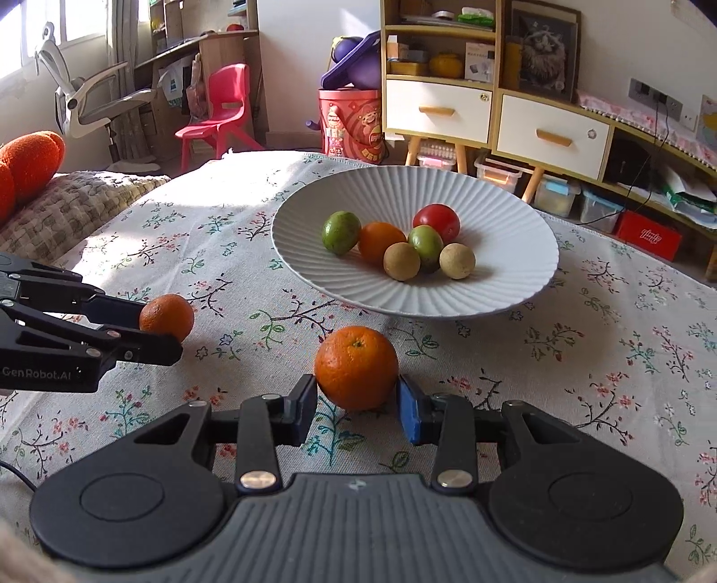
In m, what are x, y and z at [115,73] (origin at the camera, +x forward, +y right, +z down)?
(1.231, -1.450, -1.393)

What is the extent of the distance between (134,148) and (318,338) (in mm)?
2161

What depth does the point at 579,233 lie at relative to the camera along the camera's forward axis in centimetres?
30.9

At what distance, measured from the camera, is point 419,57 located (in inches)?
36.78

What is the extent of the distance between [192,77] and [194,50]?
0.716 ft

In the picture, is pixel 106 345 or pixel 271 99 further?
pixel 271 99

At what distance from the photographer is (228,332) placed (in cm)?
21.0

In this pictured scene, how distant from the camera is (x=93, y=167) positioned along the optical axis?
1.283m

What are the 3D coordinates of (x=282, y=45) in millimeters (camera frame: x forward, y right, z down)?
(1247, -364, -1274)

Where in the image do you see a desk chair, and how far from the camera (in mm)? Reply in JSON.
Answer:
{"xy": [112, 110], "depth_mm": 1084}

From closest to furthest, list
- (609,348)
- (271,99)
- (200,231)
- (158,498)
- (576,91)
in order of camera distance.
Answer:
1. (158,498)
2. (609,348)
3. (200,231)
4. (576,91)
5. (271,99)

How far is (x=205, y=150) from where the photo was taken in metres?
1.468

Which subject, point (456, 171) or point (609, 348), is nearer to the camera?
point (609, 348)

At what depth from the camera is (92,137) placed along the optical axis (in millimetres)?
1185

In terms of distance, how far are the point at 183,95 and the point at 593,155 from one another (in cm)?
180.6

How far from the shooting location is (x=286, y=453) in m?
0.150

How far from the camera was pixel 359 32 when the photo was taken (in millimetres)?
1083

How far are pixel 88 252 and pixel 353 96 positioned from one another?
1073 mm
